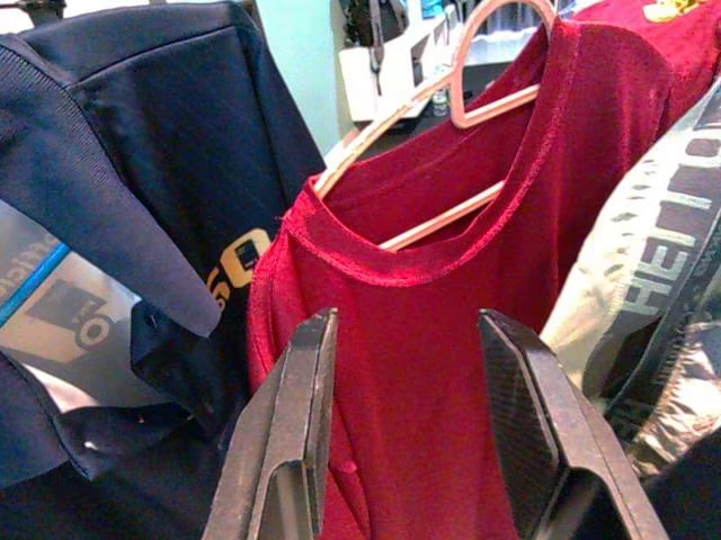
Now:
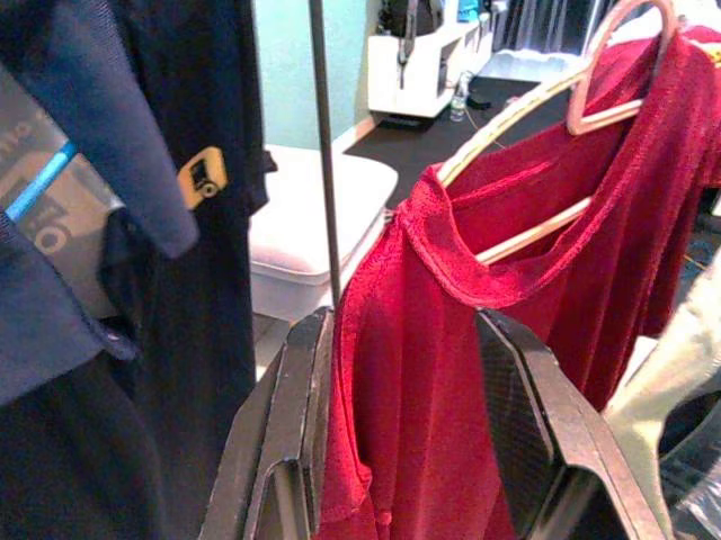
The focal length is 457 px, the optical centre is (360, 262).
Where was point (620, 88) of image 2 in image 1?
[510, 78]
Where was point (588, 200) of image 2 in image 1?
[502, 182]
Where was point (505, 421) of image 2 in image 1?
on the gripper
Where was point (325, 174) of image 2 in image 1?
hidden
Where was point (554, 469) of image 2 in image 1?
on the gripper
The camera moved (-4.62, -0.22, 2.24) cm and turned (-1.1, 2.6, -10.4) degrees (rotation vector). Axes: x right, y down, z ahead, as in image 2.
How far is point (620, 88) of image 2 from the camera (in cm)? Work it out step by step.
Same point in image 1: (510, 78)
Lens distortion: small
Corrected for the turn = (510, 78) rotated by (1.1, -2.6, 10.4) degrees = (520, 99)
Shift in x = 520 - 620 = -100 px
Pixels from centre = 520 - 360 = 160 px
Depth = (focal length * move right - pixels from centre * move ahead) / shift = (457 * (-4.62) - 160 * 2.24) / (-100) = (-2111.34 - 358.4) / (-100) = -2469.74 / (-100) = 24.7 cm
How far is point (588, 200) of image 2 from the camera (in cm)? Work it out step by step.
Same point in image 1: (502, 182)
Lens distortion: small
Corrected for the turn = (502, 182) rotated by (1.1, -2.6, 10.4) degrees = (493, 199)
Shift in x = 493 - 588 = -95 px
Pixels from centre = 493 - 360 = 133 px
Depth = (focal length * move right - pixels from centre * move ahead) / shift = (457 * (-4.62) - 133 * 2.24) / (-95) = (-2111.34 - 297.92) / (-95) = -2409.26 / (-95) = 25.4 cm
